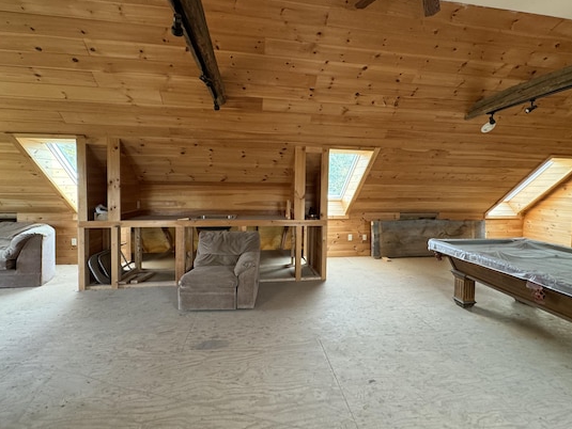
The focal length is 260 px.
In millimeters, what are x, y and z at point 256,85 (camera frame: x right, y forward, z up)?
(-317, 2777, 1406)

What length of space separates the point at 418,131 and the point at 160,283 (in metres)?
4.12

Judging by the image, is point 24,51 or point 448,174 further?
point 448,174

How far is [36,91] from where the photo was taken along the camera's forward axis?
8.97 feet

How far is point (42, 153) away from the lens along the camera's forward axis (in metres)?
3.83

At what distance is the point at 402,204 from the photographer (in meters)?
5.01

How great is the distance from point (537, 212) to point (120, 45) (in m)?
7.62

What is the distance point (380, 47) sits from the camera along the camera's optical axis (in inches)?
95.1

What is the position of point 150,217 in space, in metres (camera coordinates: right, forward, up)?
(-2.06, 4.12, -0.02)

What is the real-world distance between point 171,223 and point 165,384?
2112mm

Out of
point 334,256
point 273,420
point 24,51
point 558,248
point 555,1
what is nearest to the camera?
point 273,420

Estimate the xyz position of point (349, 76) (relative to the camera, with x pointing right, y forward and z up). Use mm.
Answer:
(680, 2687, 1488)

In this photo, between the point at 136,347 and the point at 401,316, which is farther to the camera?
the point at 401,316

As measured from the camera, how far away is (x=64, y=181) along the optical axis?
4335 millimetres

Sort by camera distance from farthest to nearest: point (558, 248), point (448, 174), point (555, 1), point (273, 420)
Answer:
point (448, 174) > point (558, 248) > point (555, 1) > point (273, 420)

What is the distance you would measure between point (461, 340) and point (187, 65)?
3.62 metres

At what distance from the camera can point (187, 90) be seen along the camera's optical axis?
2.80 metres

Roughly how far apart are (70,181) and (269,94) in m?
3.69

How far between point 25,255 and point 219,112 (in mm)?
3129

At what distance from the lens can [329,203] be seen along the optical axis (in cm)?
521

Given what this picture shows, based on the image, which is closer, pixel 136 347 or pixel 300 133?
pixel 136 347

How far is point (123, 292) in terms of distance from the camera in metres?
3.52

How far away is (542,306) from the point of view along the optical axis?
2.07 meters
